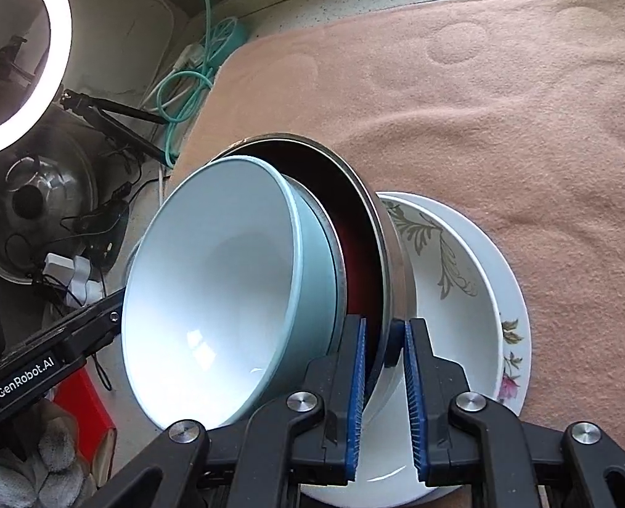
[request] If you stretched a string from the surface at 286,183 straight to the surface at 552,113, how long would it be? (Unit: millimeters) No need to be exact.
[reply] Close to 199 mm.
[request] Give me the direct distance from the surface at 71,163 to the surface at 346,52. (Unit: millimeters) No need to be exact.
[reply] Best guess: 614 mm.
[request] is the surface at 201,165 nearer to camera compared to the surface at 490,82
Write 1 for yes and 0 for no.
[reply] 0
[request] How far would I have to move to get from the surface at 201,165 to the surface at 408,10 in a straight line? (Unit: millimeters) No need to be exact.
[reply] My estimate is 287 mm.
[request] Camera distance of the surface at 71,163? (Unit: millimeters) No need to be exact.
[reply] It's 649 mm away.
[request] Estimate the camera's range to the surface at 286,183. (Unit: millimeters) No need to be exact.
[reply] The depth is 127 mm.
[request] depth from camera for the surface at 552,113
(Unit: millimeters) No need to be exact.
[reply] The depth is 206 mm.
